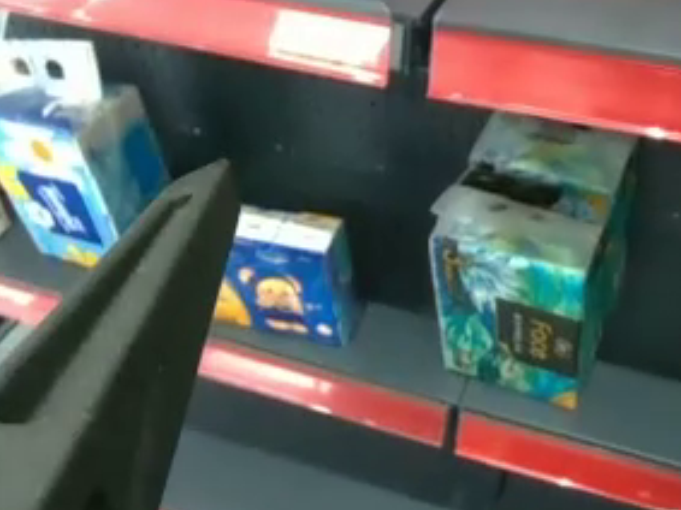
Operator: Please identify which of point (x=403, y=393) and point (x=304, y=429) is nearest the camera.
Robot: In this photo, of point (x=403, y=393) and point (x=304, y=429), the one closer to the camera is point (x=403, y=393).
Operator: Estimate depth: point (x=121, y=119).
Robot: Point (x=121, y=119) sits 0.77 m from the camera.
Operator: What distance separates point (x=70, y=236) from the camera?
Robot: Seen from the camera, point (x=70, y=236) lies at a depth of 0.83 m.
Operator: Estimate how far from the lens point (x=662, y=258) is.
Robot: The distance between the camera and point (x=662, y=258) comes out to 0.78 m.
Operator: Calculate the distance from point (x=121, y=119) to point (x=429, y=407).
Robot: Point (x=121, y=119) and point (x=429, y=407) sit about 0.39 m from each other.
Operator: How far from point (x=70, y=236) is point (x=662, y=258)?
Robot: The actual distance between point (x=662, y=258) and point (x=70, y=236) is close to 0.59 m.
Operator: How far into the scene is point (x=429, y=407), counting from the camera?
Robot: Point (x=429, y=407) is at a depth of 0.71 m.
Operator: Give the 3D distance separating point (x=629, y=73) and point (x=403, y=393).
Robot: Taking depth into account, point (x=629, y=73) and point (x=403, y=393) are 0.40 m apart.
